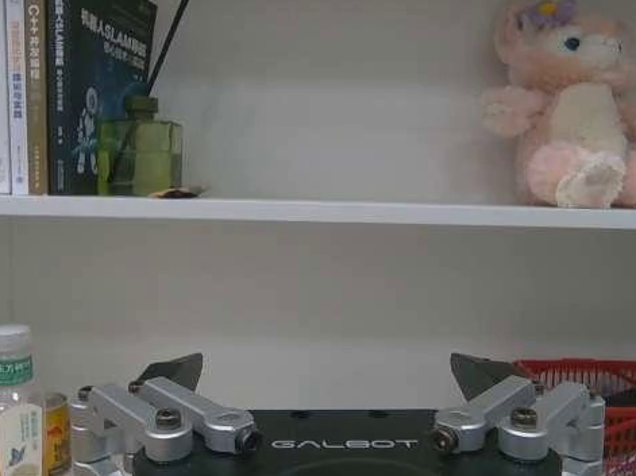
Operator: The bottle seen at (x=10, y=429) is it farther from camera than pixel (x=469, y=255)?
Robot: Nope
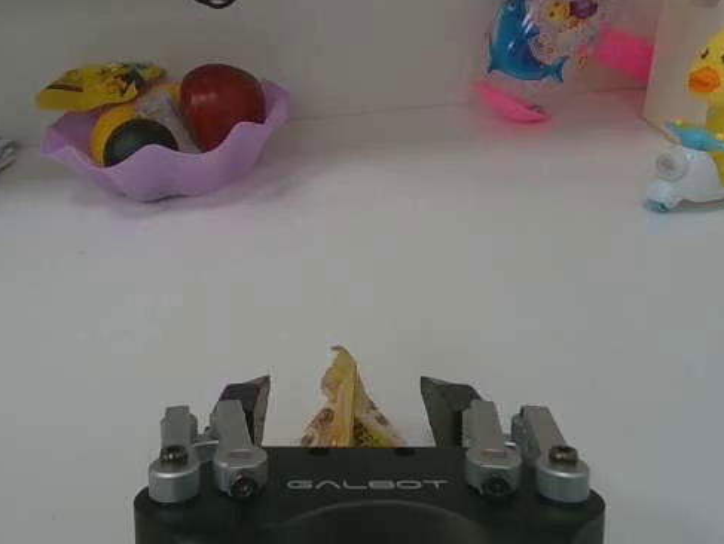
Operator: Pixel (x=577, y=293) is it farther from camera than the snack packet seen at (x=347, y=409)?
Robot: Yep
